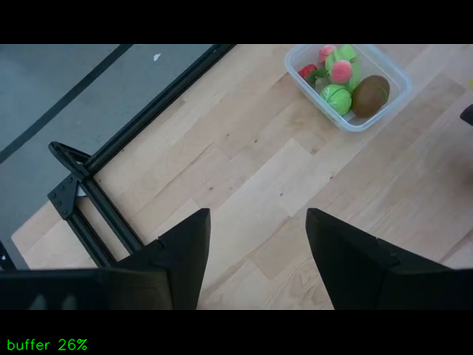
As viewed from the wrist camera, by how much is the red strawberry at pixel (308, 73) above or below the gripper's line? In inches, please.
Up by 3.4 inches

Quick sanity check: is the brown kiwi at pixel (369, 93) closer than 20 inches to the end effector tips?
Yes

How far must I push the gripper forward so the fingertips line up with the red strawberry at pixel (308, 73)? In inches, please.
Approx. 13.2 inches

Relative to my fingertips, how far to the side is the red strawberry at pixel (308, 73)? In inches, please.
Right by 4.1 inches

